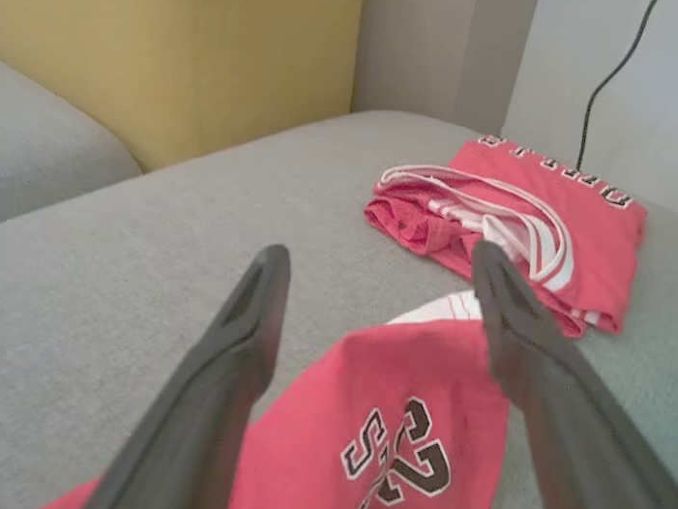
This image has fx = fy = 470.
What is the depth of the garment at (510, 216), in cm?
32.8
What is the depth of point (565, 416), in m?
0.067
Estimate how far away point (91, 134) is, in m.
0.524
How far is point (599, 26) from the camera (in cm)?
74.9
